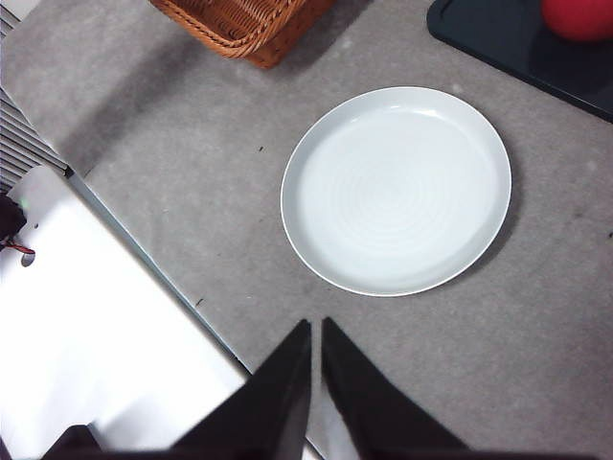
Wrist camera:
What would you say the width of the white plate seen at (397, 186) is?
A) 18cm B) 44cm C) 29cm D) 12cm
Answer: A) 18cm
